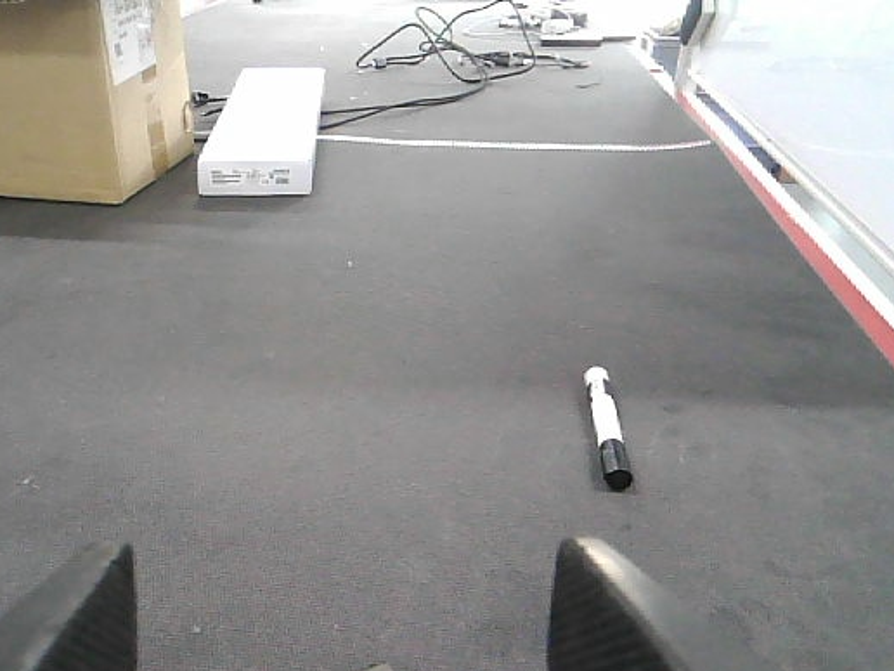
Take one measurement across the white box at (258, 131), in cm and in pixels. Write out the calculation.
True size ≈ 13.7 cm
Opposite edges: (212, 131), (316, 131)
Apparent size = 316 - 212 = 104 px
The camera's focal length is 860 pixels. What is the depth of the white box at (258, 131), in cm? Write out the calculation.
Depth = focal length · true size / apparent size = 860 · 13.7 / 104 = 113.3 cm
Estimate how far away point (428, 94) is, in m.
1.56
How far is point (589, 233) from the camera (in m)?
0.94
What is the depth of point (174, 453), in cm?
57.6
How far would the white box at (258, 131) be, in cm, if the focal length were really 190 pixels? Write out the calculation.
Depth = focal length · true size / apparent size = 190 · 13.7 / 104 = 25.0 cm
